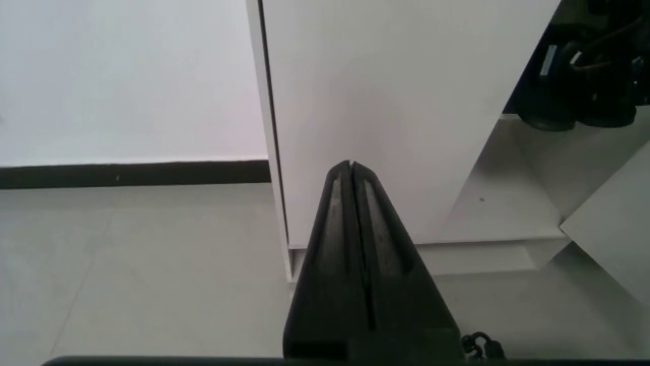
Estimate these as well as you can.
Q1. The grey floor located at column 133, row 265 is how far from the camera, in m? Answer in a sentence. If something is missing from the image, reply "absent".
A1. From the lens, the grey floor located at column 133, row 265 is about 0.575m away.

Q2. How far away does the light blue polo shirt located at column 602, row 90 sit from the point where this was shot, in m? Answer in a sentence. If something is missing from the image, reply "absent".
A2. absent

